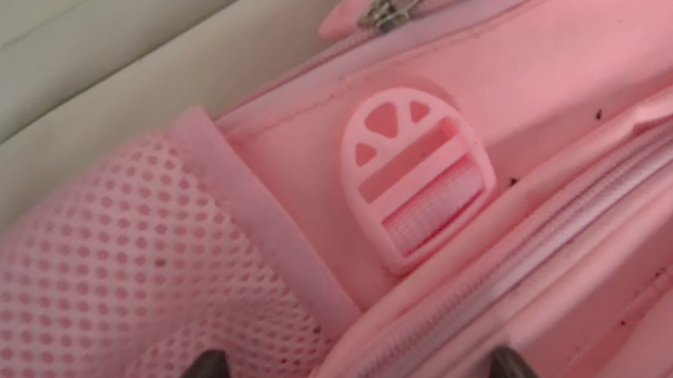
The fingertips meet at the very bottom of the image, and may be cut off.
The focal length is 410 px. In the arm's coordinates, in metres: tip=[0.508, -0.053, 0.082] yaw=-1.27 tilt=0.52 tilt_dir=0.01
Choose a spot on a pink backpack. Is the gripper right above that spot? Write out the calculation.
Pink backpack: at (603, 154)
Where the gripper would land: (359, 370)
Offset right in the picture ≈ 0.058 m
Offset up in the picture ≈ 0.047 m
Picture right, in the arm's axes = (cos(yaw), sin(yaw)) = (cos(-1.27), sin(-1.27)) = (0.296, -0.955)
Picture up, in the arm's axes = (-sin(yaw), cos(yaw)) = (0.955, 0.296)
Move = offset right × picture right + offset up × picture up = 0.058 × (0.296, -0.955) + 0.047 × (0.955, 0.296) = (0.062, -0.041) m
Goal = tip + move = (0.508, -0.053) + (0.062, -0.041) = (0.570, -0.094) m
Distance to move = √(0.062² + (-0.041)²) = 0.074 m
Lined up (within 0.02 m)? 0.074 ≥ 0.02, so no
